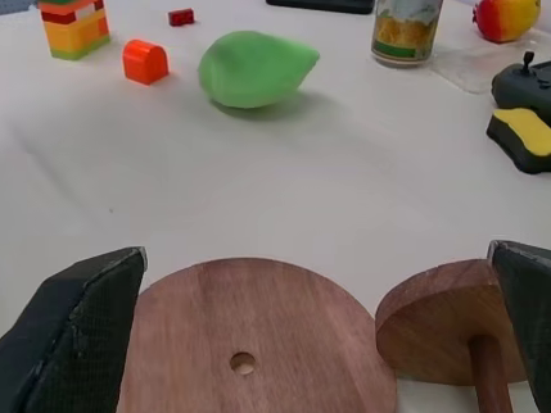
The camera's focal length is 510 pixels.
If the green plush toy drifted to the left in the image and the orange block @ (143,58) didn't move, would the two get closer horizontally?

Yes

If the orange block @ (143,58) started tipping sideways toward the green plush toy, which side of the orange block @ (143,58), right or left as the camera sees it, would need a brace?

Right

